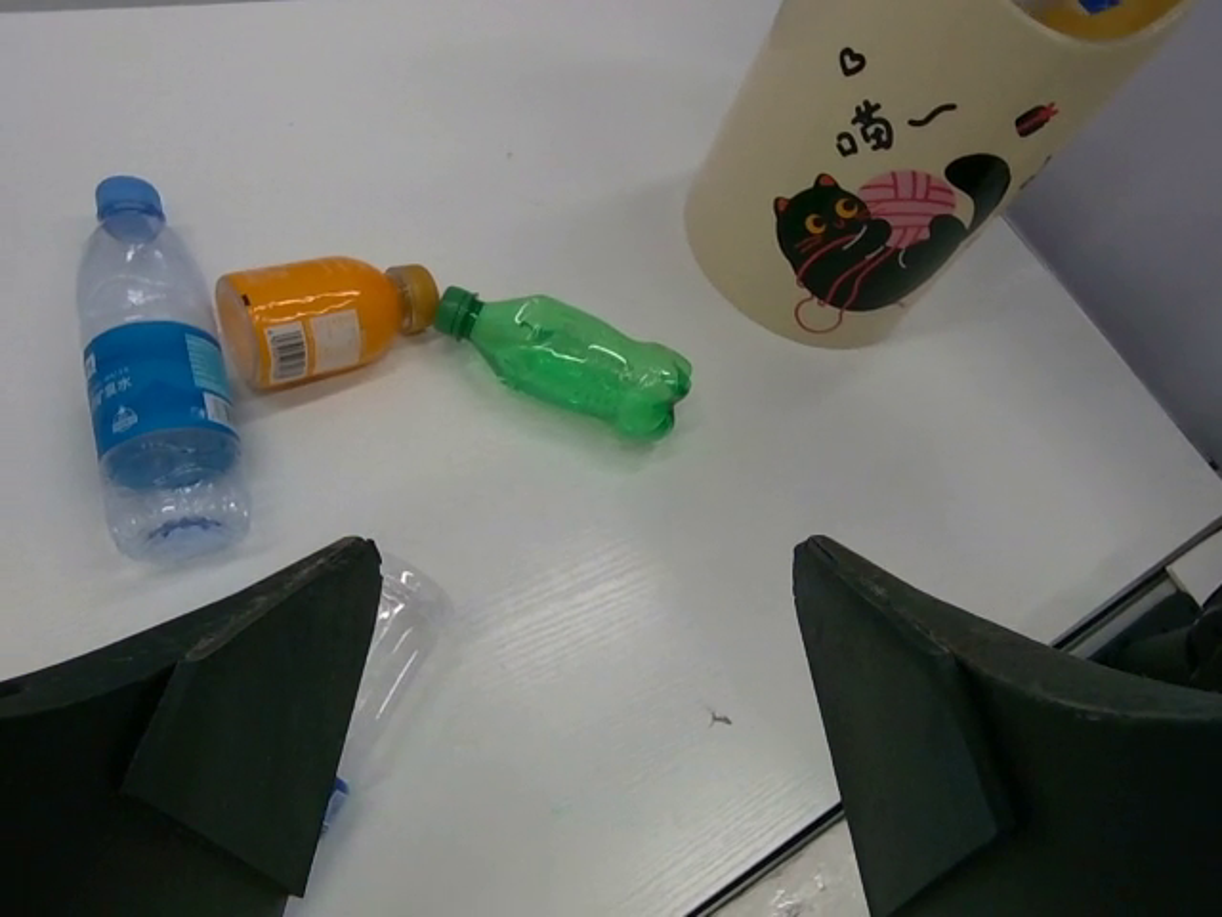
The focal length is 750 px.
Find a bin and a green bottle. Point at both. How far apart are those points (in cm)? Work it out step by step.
Bin: at (860, 172), depth ≈ 43.8 cm
Green bottle: at (573, 360), depth ≈ 44.7 cm
Difference across the image ≈ 20.2 cm
Depth difference = 44.7 - 43.8 = 0.9 cm
Total distance = √(difference across the image² + depth difference²) = √(20.2² + 0.9²) = 20.2 cm
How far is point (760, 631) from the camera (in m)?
0.451
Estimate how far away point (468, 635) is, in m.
0.403
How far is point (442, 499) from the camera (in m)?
0.433
